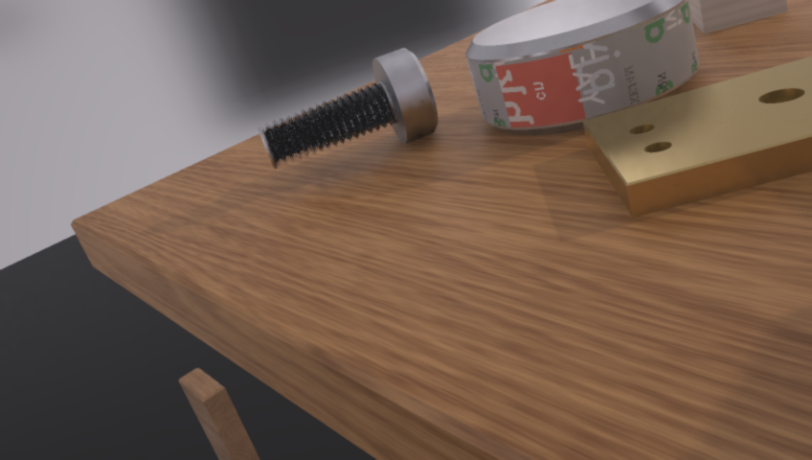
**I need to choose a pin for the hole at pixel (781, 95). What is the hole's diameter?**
~12mm

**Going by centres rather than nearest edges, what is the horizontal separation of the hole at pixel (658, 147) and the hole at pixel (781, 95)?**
~40mm

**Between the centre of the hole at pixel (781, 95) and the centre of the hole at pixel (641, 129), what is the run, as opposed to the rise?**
~38mm

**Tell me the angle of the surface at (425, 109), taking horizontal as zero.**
~76 degrees

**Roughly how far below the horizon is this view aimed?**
~22 degrees

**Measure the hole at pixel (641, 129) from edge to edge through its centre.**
~7mm

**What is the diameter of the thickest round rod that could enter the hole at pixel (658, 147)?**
~7mm

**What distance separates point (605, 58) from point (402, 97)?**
~83mm

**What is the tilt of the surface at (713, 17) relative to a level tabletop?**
~90 degrees

